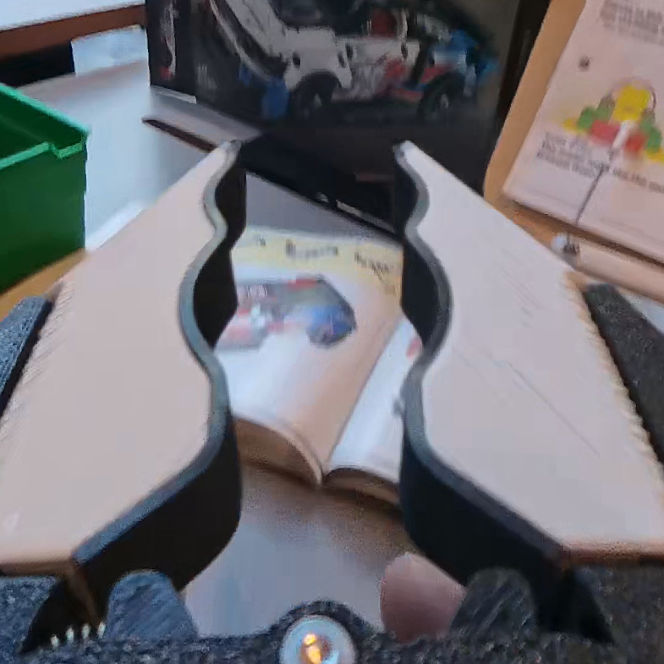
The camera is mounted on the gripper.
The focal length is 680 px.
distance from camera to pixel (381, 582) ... 13.9 inches.
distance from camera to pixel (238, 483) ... 3.4 inches.
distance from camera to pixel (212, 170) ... 4.7 inches.
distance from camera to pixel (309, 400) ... 15.5 inches.
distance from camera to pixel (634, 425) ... 3.1 inches.
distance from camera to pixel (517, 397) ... 3.2 inches.
